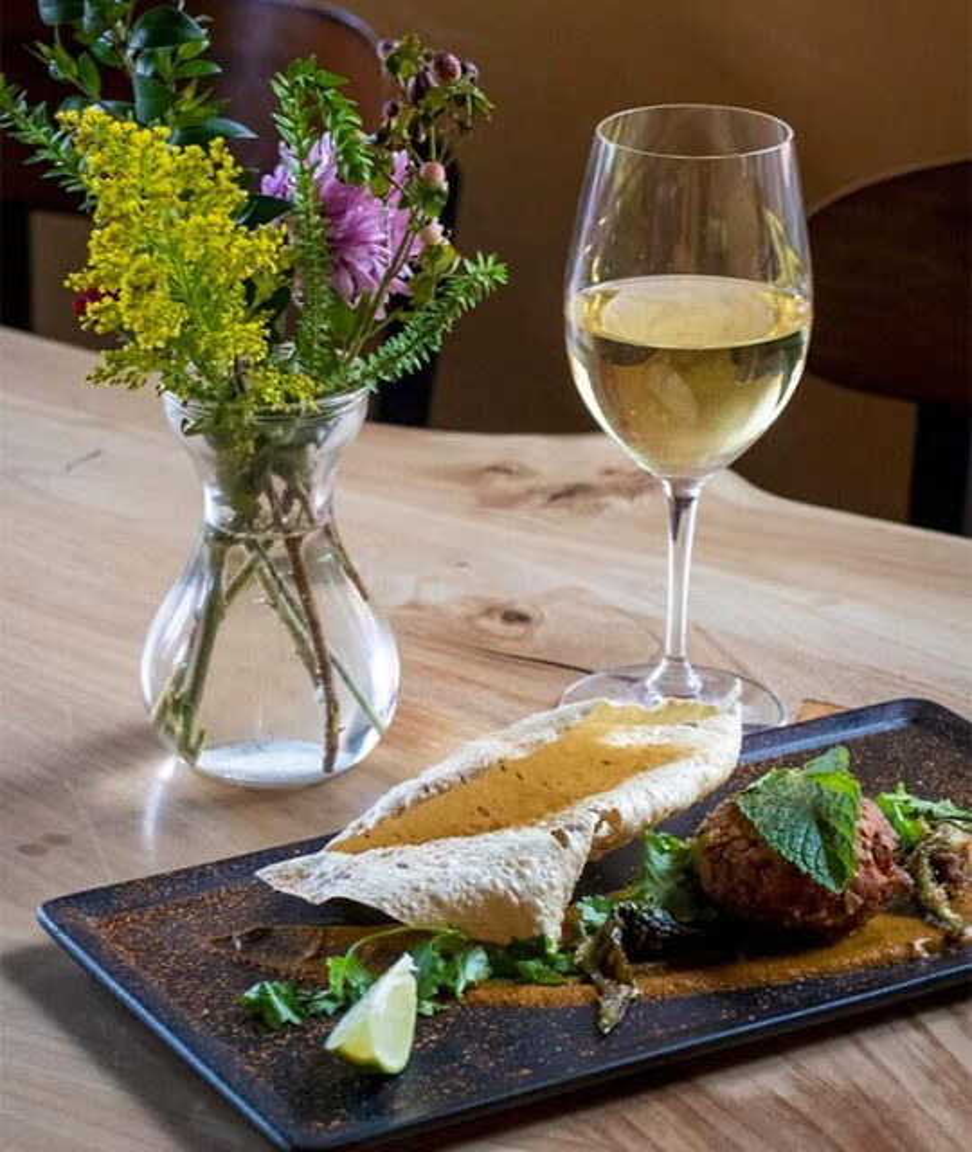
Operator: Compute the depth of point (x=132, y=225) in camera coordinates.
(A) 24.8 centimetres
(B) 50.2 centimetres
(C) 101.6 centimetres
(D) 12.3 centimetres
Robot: C
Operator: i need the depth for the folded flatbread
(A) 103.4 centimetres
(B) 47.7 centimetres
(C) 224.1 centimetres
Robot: A
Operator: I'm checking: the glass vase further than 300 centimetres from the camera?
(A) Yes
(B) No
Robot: B
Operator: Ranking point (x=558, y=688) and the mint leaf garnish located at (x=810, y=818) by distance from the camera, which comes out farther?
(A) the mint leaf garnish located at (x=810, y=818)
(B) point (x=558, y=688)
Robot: B
